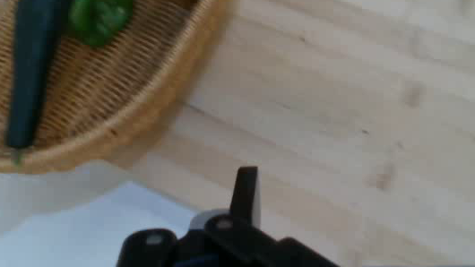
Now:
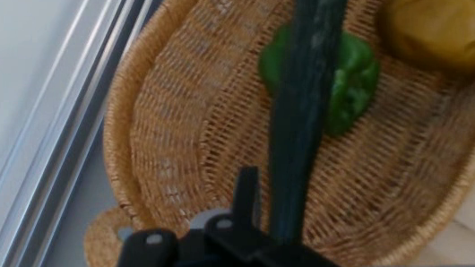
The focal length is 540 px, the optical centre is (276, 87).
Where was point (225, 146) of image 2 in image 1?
[1, 68]
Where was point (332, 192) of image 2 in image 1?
[94, 96]
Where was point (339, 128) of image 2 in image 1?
[95, 39]
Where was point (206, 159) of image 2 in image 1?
out of view
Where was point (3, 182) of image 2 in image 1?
out of view
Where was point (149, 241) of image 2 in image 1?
on the gripper
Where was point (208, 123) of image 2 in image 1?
out of view
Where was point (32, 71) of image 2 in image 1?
out of view
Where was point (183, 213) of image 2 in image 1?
out of view
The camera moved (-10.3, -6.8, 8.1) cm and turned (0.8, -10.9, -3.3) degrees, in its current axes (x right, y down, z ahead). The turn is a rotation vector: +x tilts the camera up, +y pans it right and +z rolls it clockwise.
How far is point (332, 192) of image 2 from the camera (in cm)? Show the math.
Same point in image 1: (94, 96)
Lens distortion: small
Without the rotation = (94, 96) rotated by (-0.8, 10.9, 3.3) degrees = (202, 96)
Disparity in x = 202 − 332 = -130 px
Pixels from centre = 202 − 276 = -74 px
Depth = (focal length × move right − pixels from centre × move ahead) ÷ disparity = (540 × (-10.3) − (-74) × 8.1) ÷ (-130) = (-5562 − (-599.4)) ÷ (-130) = -4962.6 ÷ (-130) = 38.2 cm
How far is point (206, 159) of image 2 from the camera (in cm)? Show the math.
Same point in image 1: out of view, so can't triangulate
Estimated depth ≈ 42.7 cm
